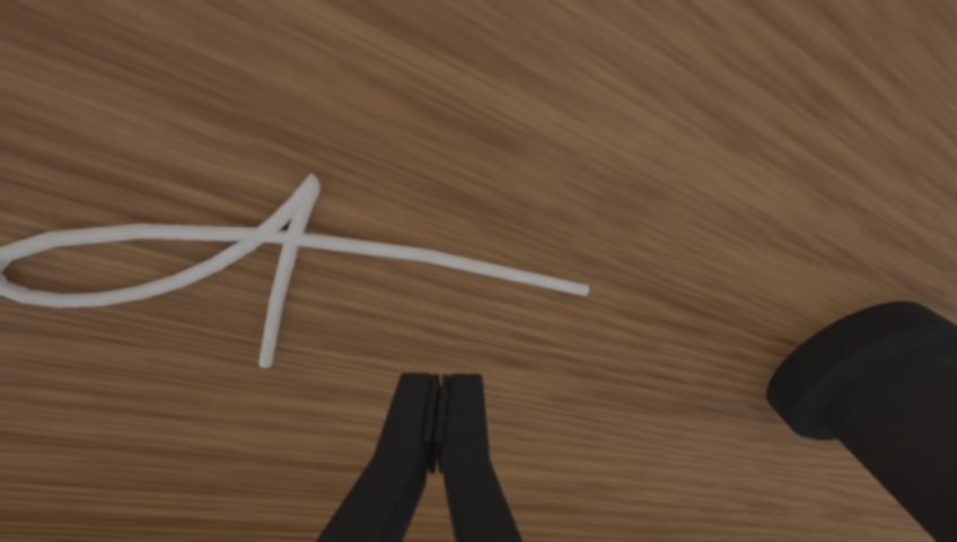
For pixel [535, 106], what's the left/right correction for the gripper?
1.0 inches right
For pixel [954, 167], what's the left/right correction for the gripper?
7.5 inches right
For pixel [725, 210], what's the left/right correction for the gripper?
3.9 inches right
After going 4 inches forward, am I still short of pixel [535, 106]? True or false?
false
